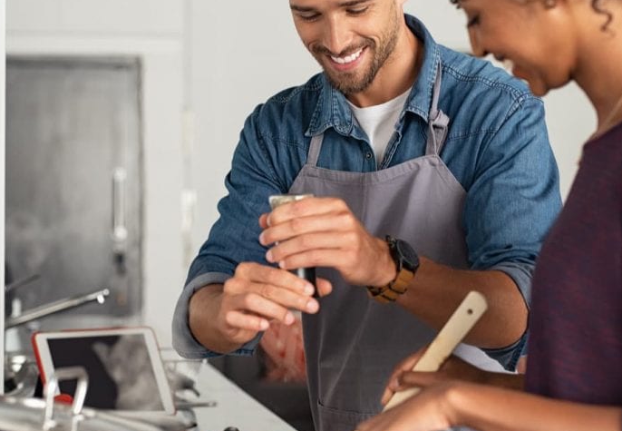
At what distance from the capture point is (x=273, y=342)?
12.3 ft

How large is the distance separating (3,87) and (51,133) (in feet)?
12.5

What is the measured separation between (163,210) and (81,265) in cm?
53

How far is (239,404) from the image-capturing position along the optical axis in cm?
299

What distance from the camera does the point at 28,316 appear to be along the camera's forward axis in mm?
3566

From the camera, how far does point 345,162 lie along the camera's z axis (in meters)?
2.11

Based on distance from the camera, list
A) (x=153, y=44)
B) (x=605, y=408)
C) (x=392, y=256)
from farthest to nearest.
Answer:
(x=153, y=44)
(x=392, y=256)
(x=605, y=408)

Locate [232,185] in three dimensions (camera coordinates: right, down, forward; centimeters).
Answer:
(-15, -6, 216)

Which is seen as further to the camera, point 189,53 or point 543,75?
point 189,53

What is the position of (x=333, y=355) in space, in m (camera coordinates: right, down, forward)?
(0.04, 0.26, 2.15)

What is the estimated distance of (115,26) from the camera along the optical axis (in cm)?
594

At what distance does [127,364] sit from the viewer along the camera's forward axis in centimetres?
150

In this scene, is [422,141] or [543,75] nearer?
[543,75]

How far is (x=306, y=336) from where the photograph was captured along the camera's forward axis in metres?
2.25

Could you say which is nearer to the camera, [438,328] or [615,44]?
[615,44]

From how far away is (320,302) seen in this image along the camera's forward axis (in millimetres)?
2159

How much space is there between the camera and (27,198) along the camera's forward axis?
19.8ft

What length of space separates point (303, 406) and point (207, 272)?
1946 millimetres

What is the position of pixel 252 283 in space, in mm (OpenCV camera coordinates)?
(-81, 94, 1574)

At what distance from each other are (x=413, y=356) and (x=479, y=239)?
499mm

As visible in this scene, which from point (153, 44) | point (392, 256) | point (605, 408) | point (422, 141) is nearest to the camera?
point (605, 408)

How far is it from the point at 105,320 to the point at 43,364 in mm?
4733

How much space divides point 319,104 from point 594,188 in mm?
1041
